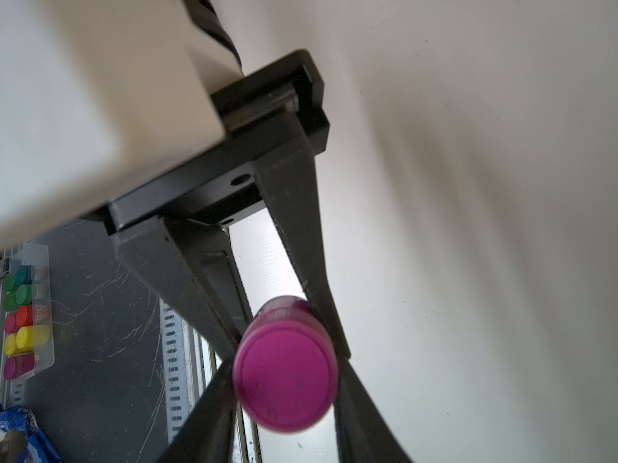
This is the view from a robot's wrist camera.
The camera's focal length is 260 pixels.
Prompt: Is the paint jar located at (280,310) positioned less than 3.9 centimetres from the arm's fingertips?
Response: Yep

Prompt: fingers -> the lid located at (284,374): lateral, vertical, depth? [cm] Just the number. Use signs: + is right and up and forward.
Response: (0.2, 1.3, -0.9)

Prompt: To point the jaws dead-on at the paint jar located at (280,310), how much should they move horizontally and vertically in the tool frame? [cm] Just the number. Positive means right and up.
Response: (0.1, 2.4)

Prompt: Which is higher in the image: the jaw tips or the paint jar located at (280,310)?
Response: The paint jar located at (280,310)

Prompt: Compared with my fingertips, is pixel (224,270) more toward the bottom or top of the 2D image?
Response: Top

